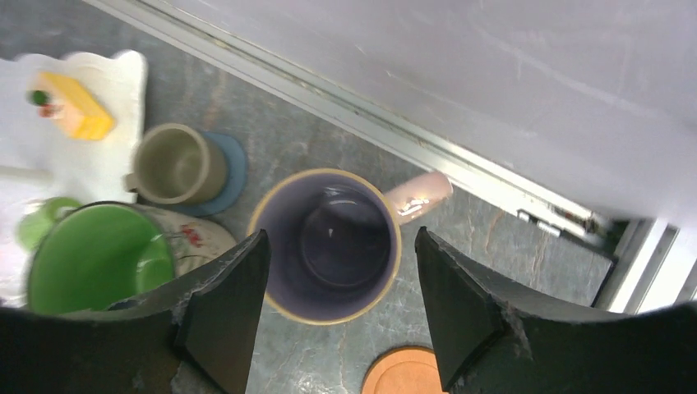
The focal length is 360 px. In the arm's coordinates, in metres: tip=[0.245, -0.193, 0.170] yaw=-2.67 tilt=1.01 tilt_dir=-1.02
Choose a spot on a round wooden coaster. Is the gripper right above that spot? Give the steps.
Round wooden coaster: pixel (403, 373)
Going straight down, the gripper lands at: (364, 238)
Gap right in the image ≈ 0.029 m
Gap up in the image ≈ -0.112 m
Image right, in the arm's axes = (cos(yaw), sin(yaw)) = (cos(-2.67), sin(-2.67)) = (-0.891, -0.454)
Image up, in the arm's axes = (-sin(yaw), cos(yaw)) = (0.454, -0.891)
Move = gap right · image right + gap up · image up = 0.029 · (-0.891, -0.454) + (-0.112) · (0.454, -0.891) = (-0.077, 0.087) m
Goal = tip + move = (0.245, -0.193) + (-0.077, 0.087) = (0.168, -0.106) m
Distance to move = √((-0.077)² + 0.087²) = 0.116 m
Lined up (within 0.02 m)? 0.116 ≥ 0.02, so no
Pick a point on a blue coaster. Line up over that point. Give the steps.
Blue coaster: pixel (214, 205)
Going straight down, the gripper lands at: (364, 238)
Gap right in the image ≈ -0.145 m
Gap up in the image ≈ 0.031 m
Image right, in the arm's axes = (cos(yaw), sin(yaw)) = (cos(-2.67), sin(-2.67)) = (-0.891, -0.454)
Image up, in the arm's axes = (-sin(yaw), cos(yaw)) = (0.454, -0.891)
Move = gap right · image right + gap up · image up = -0.145 · (-0.891, -0.454) + 0.031 · (0.454, -0.891) = (0.143, 0.038) m
Goal = tip + move = (0.245, -0.193) + (0.143, 0.038) = (0.388, -0.155) m
Distance to move = √(0.143² + 0.038²) = 0.148 m
Lined up before moving (within 0.02 m)? 0.148 ≥ 0.02, so no
